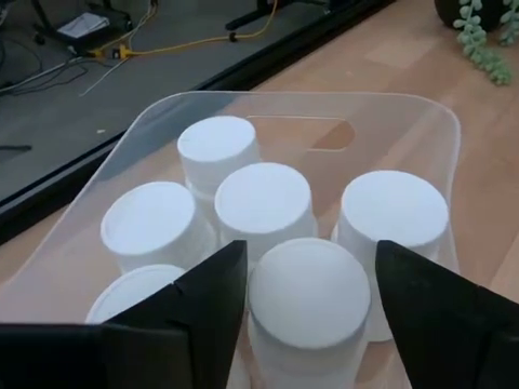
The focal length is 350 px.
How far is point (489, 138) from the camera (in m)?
0.251
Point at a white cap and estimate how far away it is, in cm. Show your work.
Pixel: (308, 290)
Edge pixels: (249, 293), (370, 293)
Apparent size = 370 - 249 = 121 px
Actual size: about 3.4 cm
Distance from the camera = focal length * actual size / apparent size = 350 * 3.4 / 121 = 9.8 cm
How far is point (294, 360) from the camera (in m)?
0.095
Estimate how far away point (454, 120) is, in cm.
26.1
